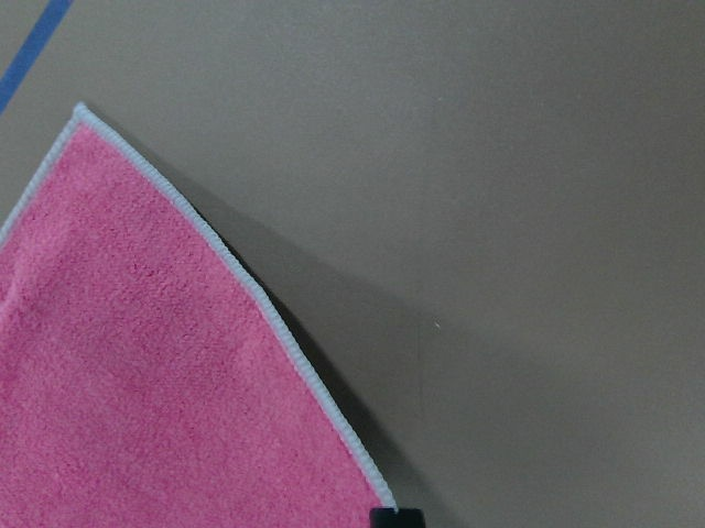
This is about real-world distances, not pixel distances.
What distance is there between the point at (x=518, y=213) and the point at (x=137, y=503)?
20.4 cm

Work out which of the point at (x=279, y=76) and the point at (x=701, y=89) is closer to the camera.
the point at (x=701, y=89)

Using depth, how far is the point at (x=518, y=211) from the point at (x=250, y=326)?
11.8 cm

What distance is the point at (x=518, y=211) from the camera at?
19.9 cm

